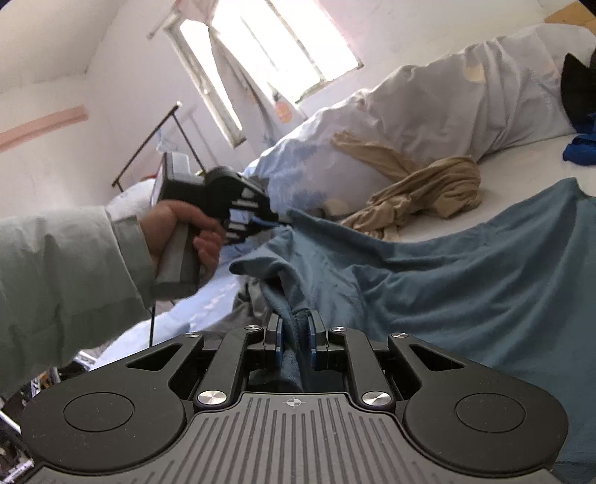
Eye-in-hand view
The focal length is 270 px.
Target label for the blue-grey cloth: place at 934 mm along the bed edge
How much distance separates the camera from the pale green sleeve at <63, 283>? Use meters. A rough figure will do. Approx. 0.16 metres.
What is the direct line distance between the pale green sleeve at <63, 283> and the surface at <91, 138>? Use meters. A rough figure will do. Approx. 2.45 metres.
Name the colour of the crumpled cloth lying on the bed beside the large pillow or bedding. Tan brown
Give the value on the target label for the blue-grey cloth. 934 mm
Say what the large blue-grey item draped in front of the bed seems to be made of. Fabric
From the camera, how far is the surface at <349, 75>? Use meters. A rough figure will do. Approx. 1.16 metres.
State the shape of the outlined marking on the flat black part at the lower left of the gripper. Circular
